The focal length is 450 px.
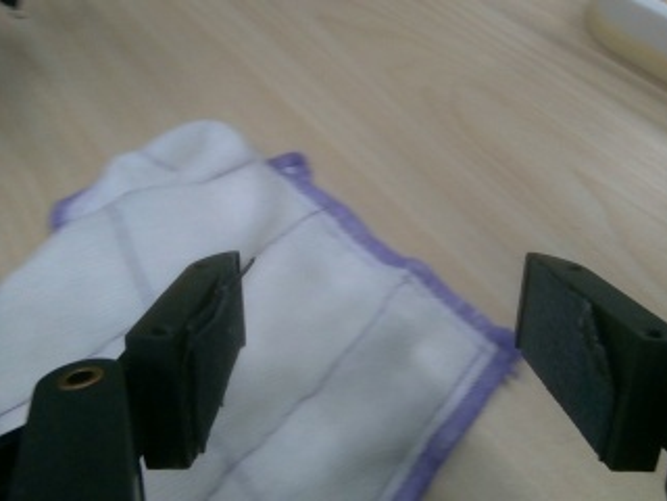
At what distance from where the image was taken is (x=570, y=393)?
82 mm

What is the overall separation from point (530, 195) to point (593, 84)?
0.258 feet

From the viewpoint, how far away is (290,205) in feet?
0.58

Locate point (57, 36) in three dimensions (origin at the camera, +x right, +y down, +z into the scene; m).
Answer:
(-0.145, -0.112, 0.238)

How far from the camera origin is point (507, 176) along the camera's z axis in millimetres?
185

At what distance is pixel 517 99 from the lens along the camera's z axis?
0.21 meters

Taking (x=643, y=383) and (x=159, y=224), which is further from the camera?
(x=159, y=224)

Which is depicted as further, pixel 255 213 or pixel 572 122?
pixel 572 122

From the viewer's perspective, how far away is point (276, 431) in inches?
5.38

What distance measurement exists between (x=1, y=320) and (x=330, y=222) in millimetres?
119

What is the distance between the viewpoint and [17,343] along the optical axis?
151 mm

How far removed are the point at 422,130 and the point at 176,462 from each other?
0.548 ft

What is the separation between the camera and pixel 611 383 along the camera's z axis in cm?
7.0

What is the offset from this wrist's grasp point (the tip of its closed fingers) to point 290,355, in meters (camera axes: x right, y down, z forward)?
(-0.024, 0.028, 0.036)

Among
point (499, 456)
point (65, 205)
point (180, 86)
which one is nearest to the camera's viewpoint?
point (499, 456)

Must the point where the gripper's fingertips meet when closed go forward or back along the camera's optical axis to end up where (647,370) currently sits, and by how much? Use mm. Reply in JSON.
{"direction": "back", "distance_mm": 47}

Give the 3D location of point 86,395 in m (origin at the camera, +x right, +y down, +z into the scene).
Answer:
(-0.033, 0.019, 0.060)

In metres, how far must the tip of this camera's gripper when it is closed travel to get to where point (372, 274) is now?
0.05

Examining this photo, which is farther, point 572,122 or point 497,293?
point 572,122

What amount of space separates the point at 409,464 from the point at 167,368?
9.1 centimetres

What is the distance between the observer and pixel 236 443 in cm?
13.5

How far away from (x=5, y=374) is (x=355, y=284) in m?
0.12

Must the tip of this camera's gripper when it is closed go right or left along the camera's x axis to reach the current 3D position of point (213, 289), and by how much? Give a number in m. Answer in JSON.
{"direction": "left", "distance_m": 0.032}

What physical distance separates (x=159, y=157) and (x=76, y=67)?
0.09 m

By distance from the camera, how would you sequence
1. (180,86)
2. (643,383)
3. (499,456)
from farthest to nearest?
(180,86), (499,456), (643,383)

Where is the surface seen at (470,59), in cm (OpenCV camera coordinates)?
(6.7, -9.4, 22.2)

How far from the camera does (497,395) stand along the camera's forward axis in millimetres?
141
